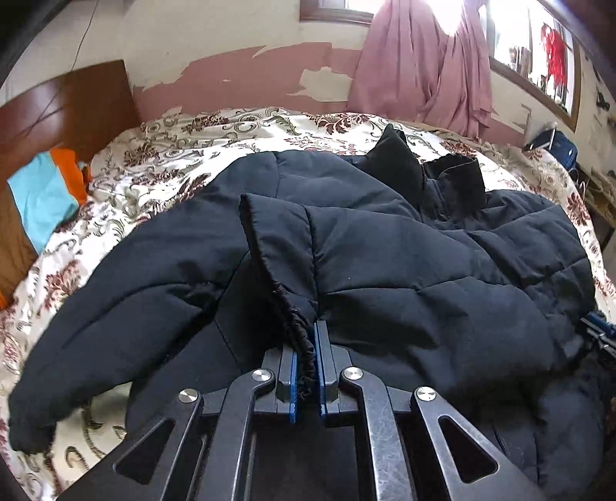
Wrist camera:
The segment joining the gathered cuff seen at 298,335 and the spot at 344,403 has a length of 3.8 cm.
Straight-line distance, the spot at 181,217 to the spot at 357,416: 17.8 cm.
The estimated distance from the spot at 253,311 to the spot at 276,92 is 105.3 cm.
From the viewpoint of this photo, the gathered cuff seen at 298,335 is 9.9 cm away.
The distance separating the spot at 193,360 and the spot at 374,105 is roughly 106.8 cm.
